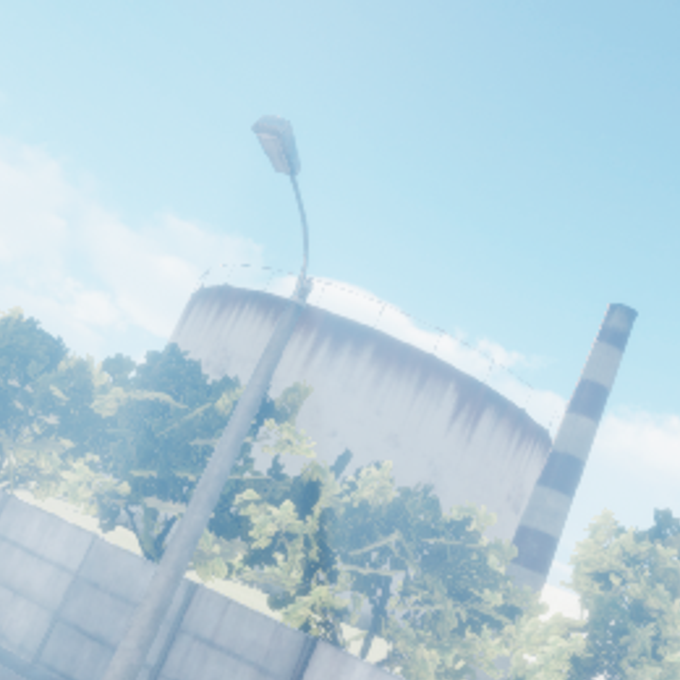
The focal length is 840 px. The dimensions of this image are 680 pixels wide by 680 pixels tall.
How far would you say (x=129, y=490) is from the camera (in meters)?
21.6

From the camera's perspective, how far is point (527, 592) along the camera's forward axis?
68.3 ft

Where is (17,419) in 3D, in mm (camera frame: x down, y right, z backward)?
(2711, -9991, -27365)

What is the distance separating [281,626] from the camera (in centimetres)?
1609

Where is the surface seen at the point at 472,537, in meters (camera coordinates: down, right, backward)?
(4.68, 3.15, -18.92)

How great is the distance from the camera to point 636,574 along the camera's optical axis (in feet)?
53.7

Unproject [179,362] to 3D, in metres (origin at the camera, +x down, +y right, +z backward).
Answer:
(0.69, -3.85, -21.25)

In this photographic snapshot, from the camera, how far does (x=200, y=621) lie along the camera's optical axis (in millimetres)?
16832

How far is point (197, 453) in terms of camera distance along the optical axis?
19880mm

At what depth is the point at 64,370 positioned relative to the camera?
29402 millimetres

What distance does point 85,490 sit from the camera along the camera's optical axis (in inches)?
852

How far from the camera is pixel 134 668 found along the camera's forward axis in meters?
11.7

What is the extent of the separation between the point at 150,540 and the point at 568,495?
60894mm

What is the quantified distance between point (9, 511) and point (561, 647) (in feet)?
42.3
